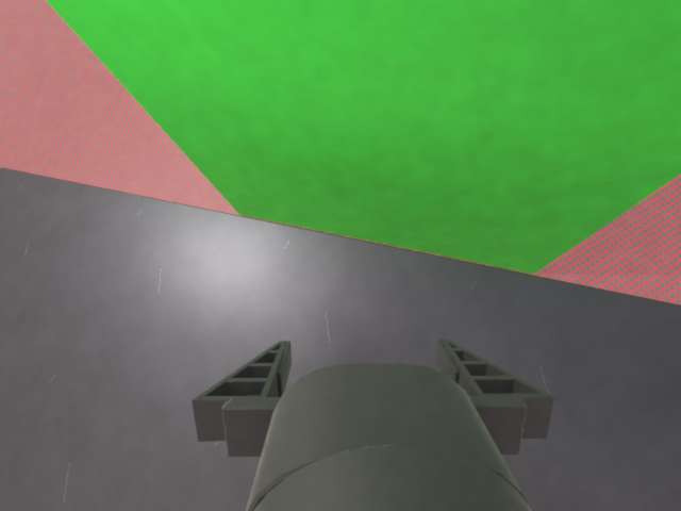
the spot at pixel (425, 172) distance from viewpoint: 78 centimetres
depth to the spot at pixel (540, 191): 73 centimetres
the spot at pixel (610, 254) distance from viewpoint: 114 centimetres
the spot at pixel (7, 155) distance from viewpoint: 173 centimetres
